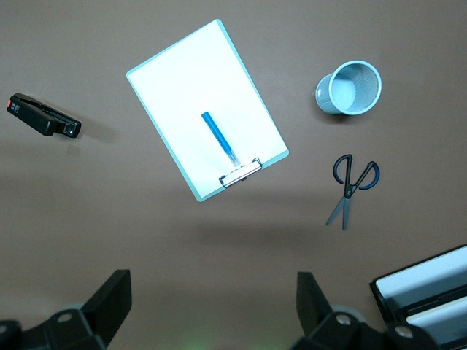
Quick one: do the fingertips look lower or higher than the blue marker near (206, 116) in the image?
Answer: Lower
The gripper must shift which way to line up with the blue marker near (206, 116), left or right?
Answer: Left
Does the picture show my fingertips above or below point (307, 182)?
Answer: Below
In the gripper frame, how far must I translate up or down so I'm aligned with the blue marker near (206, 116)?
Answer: 13.3 centimetres up
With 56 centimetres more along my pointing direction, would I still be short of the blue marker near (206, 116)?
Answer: Nope
